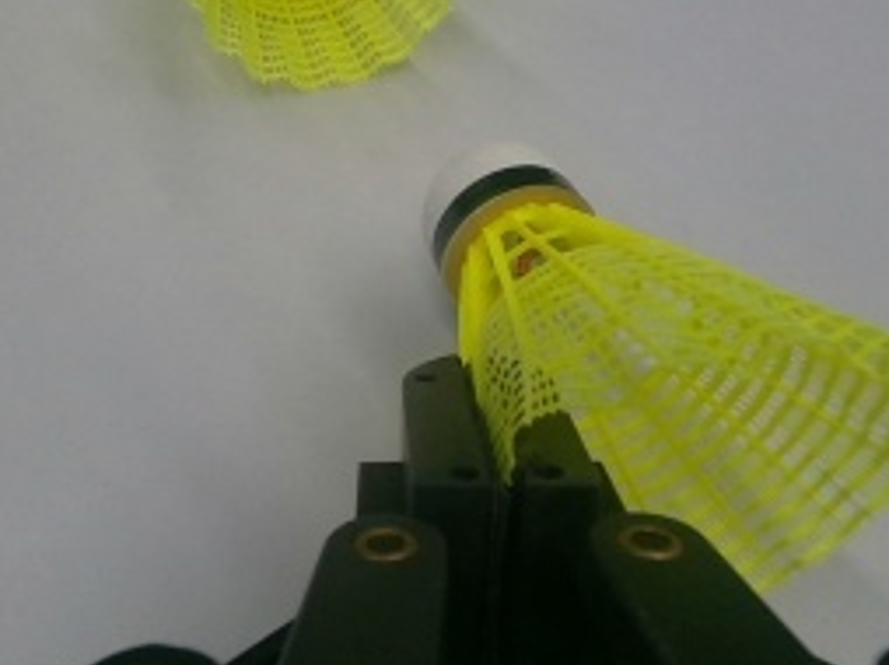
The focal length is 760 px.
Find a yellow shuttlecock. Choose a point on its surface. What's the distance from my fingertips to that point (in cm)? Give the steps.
Where the fingertips would meet: pixel (464, 415), depth ≈ 11.2 cm
Yellow shuttlecock: pixel (320, 15), depth ≈ 18.4 cm
Forward = object depth - fingertip depth = 18.4 - 11.2 = 7.2 cm
Right of the fingertips ≈ -2.9 cm
Down from the fingertips ≈ -9.3 cm
Straight-line distance = sqrt(forward^2 + right^2 + down^2) = sqrt(7.2^2 + (-2.9)^2 + (-9.3)^2) = 12.1 cm
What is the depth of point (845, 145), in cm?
19.4
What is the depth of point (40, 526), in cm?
11.8
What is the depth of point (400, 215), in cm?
16.1
